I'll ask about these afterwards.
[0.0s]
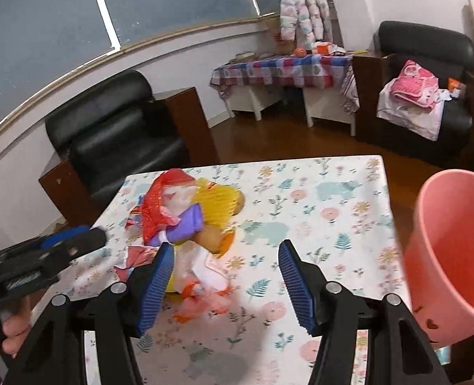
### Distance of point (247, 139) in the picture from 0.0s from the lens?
Roughly 167.3 cm

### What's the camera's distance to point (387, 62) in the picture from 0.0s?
Roughly 86.4 cm

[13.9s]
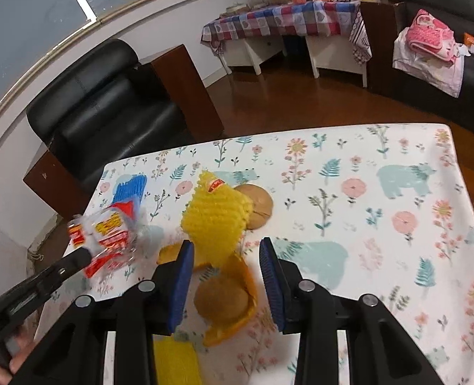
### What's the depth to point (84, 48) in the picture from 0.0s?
Roughly 102.4 cm

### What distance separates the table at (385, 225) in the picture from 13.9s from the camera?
Roughly 14.8 cm

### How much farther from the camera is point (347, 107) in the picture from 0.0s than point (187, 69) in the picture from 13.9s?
28.0 cm

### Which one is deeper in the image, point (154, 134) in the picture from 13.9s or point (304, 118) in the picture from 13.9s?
Point (304, 118) in the picture from 13.9s

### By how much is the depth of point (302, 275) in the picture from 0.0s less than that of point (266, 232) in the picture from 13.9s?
9.5 cm

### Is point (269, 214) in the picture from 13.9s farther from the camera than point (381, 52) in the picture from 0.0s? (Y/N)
N

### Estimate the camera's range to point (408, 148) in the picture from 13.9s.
Roughly 17.2 cm

